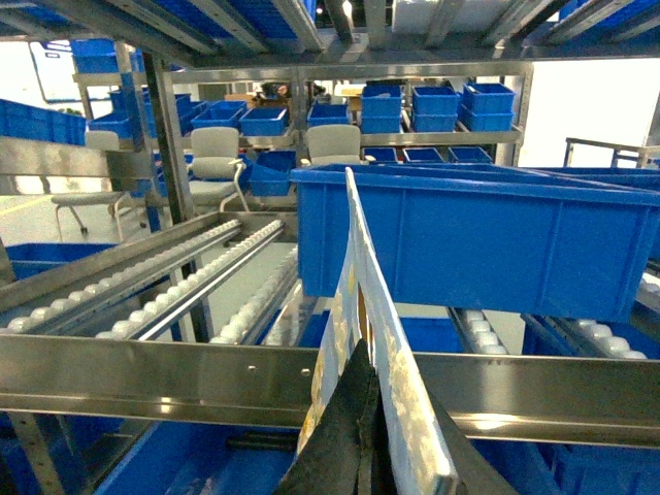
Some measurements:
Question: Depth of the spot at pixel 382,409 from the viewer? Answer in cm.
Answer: 8.0

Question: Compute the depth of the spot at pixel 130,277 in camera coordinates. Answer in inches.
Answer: 32.0

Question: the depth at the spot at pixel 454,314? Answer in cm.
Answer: 61.5

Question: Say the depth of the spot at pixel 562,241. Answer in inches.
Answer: 20.6

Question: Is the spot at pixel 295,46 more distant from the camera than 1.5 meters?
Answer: no

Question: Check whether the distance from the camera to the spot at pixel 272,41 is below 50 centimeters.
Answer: no

